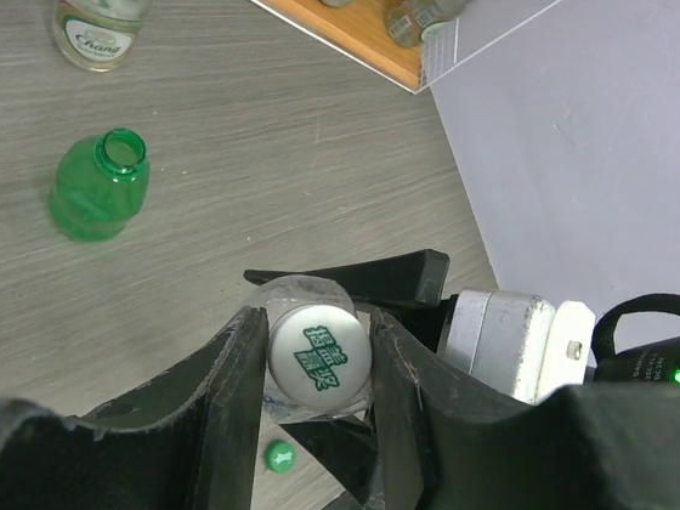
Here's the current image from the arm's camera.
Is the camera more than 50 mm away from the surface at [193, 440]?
Yes
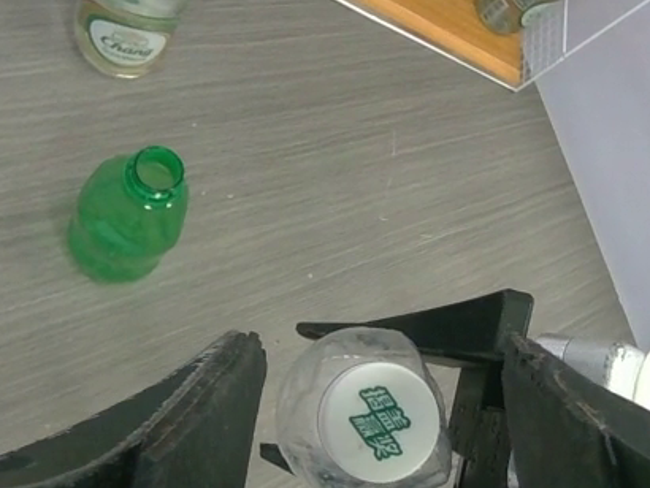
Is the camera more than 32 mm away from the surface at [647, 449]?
Yes
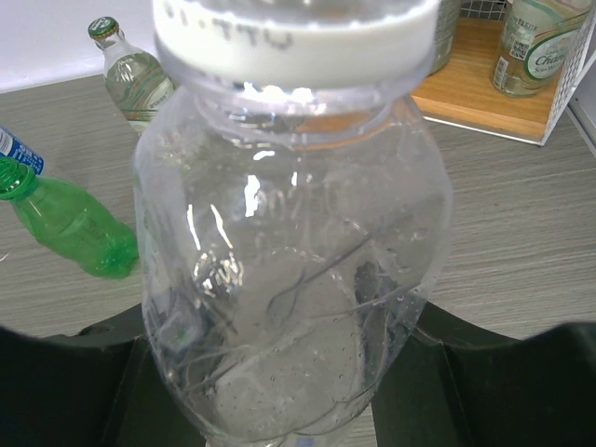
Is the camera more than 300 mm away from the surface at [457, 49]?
Yes
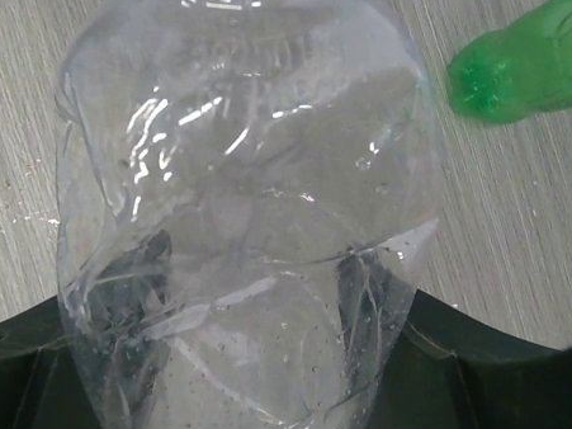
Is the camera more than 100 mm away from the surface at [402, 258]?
Yes
